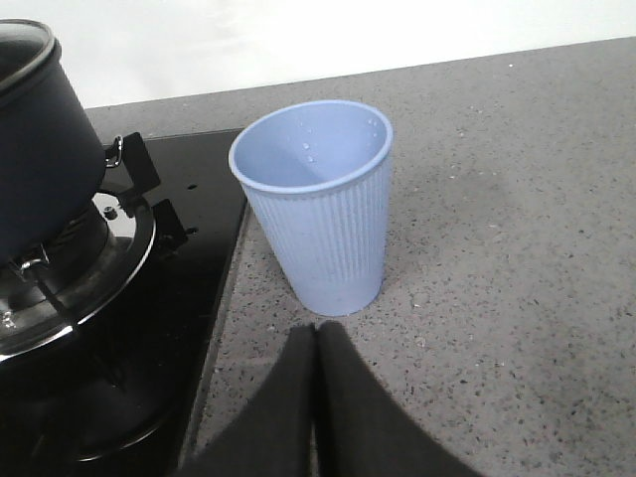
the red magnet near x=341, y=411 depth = Red magnet not visible
distance between the spot at pixel x=134, y=434 and the spot at pixel x=125, y=336 = 6.8 cm
grey speckled counter (x, y) = x=517, y=249
the spot at pixel x=300, y=15 distance from viewpoint = 51.3 cm
